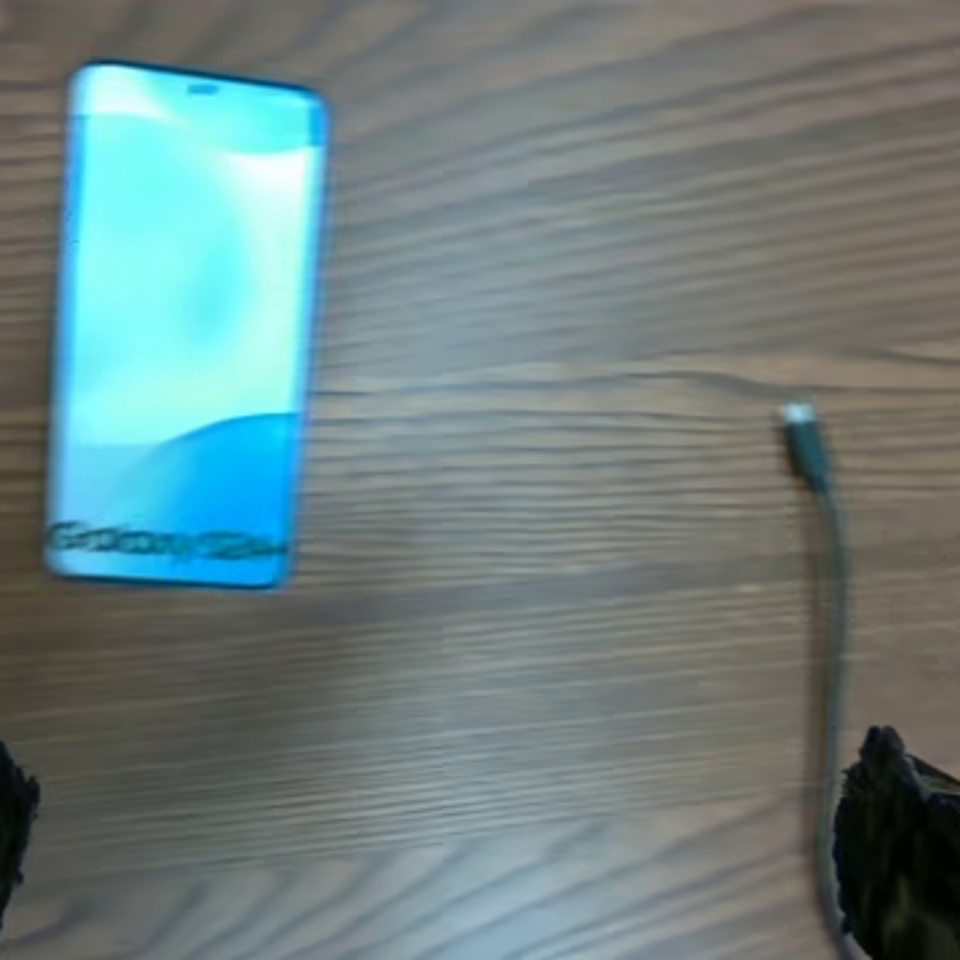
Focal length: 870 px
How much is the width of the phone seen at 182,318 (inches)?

~3.0 inches

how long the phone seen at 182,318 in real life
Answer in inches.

~6.2 inches

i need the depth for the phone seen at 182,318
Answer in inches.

~10.5 inches

